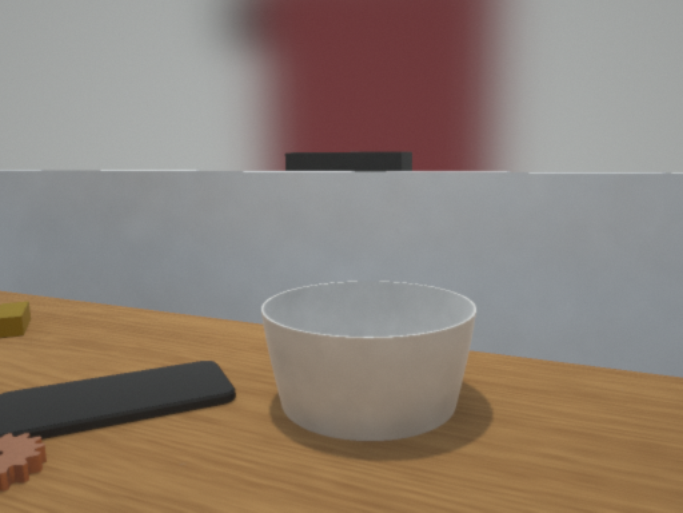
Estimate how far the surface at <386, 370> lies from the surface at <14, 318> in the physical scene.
0.412 m
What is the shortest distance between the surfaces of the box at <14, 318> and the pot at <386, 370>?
0.295 m
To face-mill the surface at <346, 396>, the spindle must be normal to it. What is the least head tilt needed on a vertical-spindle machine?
80 deg
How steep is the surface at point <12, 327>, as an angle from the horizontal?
90 deg
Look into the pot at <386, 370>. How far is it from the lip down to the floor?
0.067 m
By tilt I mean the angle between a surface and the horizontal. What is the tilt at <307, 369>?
81 deg
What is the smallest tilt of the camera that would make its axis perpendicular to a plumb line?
10 deg
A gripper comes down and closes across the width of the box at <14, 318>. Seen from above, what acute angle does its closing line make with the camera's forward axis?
68 deg
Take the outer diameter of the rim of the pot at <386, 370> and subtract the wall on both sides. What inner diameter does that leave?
0.144 m
